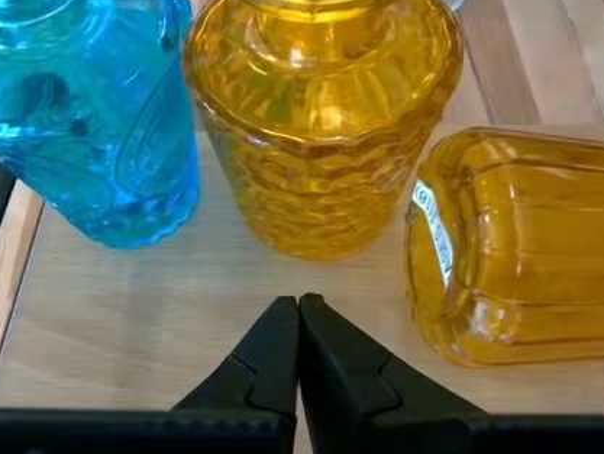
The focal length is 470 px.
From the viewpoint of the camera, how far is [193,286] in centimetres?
17.0

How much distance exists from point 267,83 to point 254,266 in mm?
77

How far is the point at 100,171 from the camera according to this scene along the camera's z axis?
13.2 centimetres

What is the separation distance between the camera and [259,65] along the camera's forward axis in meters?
0.116

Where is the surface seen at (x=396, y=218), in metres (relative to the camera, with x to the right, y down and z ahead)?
(0.035, -0.003, 0.184)

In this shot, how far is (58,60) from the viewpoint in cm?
11.4

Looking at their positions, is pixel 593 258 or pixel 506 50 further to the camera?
pixel 506 50

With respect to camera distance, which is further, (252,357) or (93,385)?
(93,385)

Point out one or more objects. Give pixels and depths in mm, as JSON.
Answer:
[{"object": "blue vase", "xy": [81, 102], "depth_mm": 117}, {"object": "upright round yellow vase", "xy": [320, 109], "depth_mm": 115}]

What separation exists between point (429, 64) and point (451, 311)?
6.2 cm

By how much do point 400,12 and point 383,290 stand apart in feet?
0.301

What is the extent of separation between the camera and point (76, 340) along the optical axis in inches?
6.28

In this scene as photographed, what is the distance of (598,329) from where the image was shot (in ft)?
0.399

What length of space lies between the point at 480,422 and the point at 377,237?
0.142m

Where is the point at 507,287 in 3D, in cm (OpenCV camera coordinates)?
(4.8, 1.5, 11.6)

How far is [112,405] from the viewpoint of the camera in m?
0.149

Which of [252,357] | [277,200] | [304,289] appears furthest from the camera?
[304,289]

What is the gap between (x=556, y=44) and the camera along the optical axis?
44.1 cm
